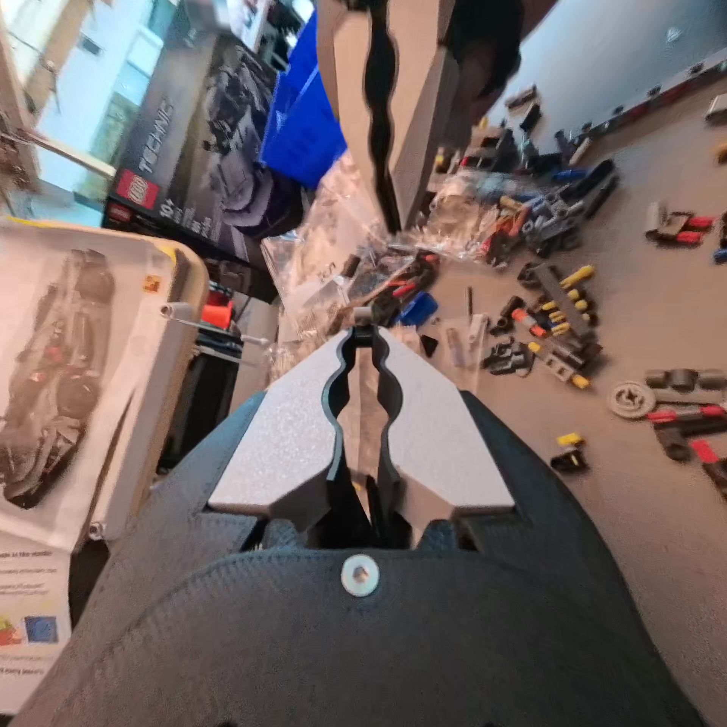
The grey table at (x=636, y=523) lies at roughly 143 mm from the camera.
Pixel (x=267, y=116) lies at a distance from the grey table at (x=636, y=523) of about 724 mm.
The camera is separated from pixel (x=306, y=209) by 572 mm.
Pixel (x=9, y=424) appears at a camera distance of 266 mm.
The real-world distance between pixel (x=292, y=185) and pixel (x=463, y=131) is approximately 503 mm.
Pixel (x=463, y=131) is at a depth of 157 mm.
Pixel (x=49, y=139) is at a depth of 4674 mm.
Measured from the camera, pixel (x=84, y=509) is 250 mm away.
